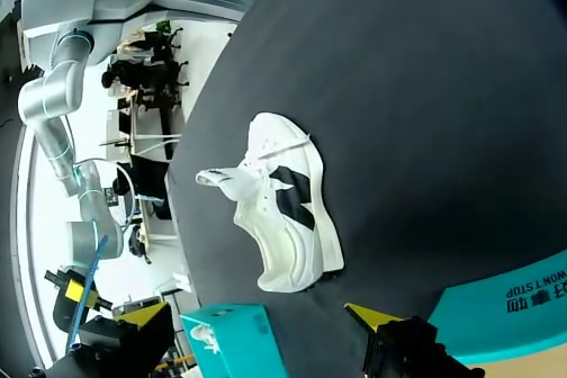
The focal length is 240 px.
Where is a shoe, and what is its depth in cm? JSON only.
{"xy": [276, 185], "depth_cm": 32.3}
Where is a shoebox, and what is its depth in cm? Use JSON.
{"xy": [233, 344], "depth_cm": 46.9}
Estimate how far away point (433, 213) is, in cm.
21.4
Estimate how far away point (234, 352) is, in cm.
46.4
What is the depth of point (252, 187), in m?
0.31
